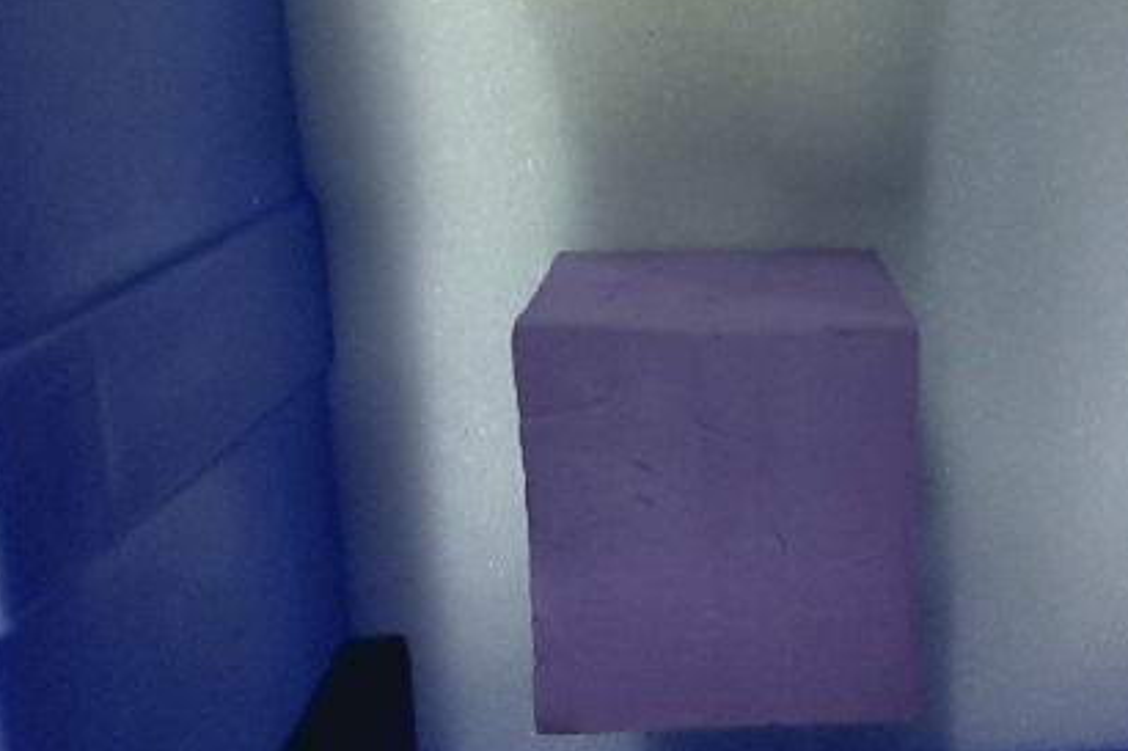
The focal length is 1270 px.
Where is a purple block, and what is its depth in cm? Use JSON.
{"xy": [722, 488], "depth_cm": 18.2}
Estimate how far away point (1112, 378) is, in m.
0.238
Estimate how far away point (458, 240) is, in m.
0.236
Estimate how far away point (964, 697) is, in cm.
24.8
